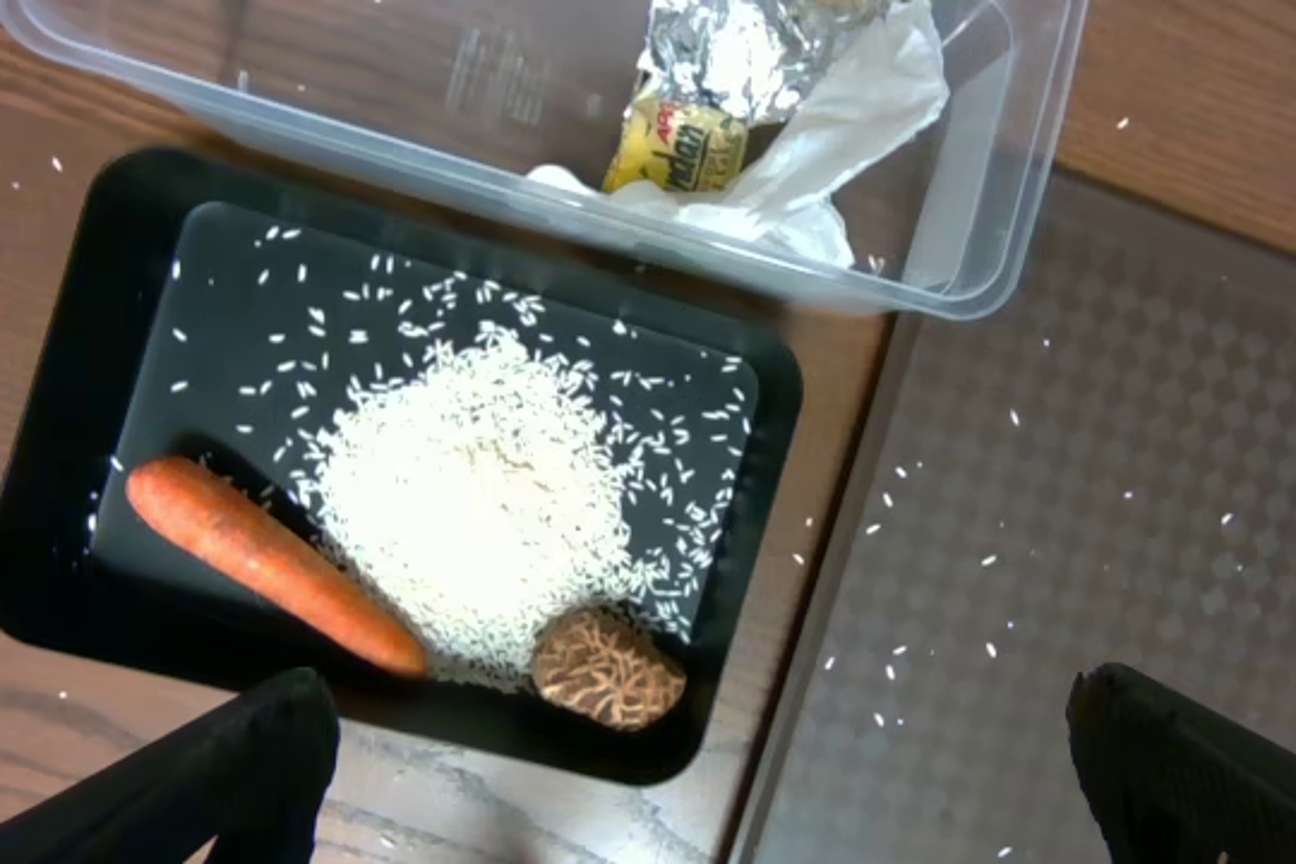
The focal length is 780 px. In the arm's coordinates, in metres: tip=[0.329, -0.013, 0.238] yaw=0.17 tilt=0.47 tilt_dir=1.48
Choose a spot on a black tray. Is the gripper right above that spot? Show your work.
Black tray: at (102, 596)
Where the gripper would land: (630, 508)
Error right in the picture ≈ -0.216 m
Error up in the picture ≈ -0.037 m
Picture right, in the arm's axes = (cos(yaw), sin(yaw)) = (cos(0.17), sin(0.17)) = (0.986, 0.169)
Picture up, in the arm's axes = (-sin(yaw), cos(yaw)) = (-0.169, 0.986)
Move = error right · picture right + error up · picture up = -0.216 · (0.986, 0.169) + (-0.037) · (-0.169, 0.986) = (-0.207, -0.073) m
Target = tip + move = (0.329, -0.013) + (-0.207, -0.073) = (0.122, -0.086) m
Length of the move = √((-0.207)² + (-0.073)²) = 0.219 m
Lined up (within 0.02 m)? 0.219 ≥ 0.02, so no
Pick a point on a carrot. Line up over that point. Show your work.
Carrot: at (198, 512)
Where the gripper would land: (630, 508)
Error right in the picture ≈ -0.166 m
Error up in the picture ≈ 0.001 m
Picture right, in the arm's axes = (cos(yaw), sin(yaw)) = (cos(0.17), sin(0.17)) = (0.986, 0.169)
Picture up, in the arm's axes = (-sin(yaw), cos(yaw)) = (-0.169, 0.986)
Move = error right · picture right + error up · picture up = -0.166 · (0.986, 0.169) + 0.001 · (-0.169, 0.986) = (-0.164, -0.027) m
Target = tip + move = (0.329, -0.013) + (-0.164, -0.027) = (0.165, -0.040) m
Length of the move = √((-0.164)² + (-0.027)²) = 0.166 m
Lined up before the move (within 0.02 m)? 0.166 ≥ 0.02, so no
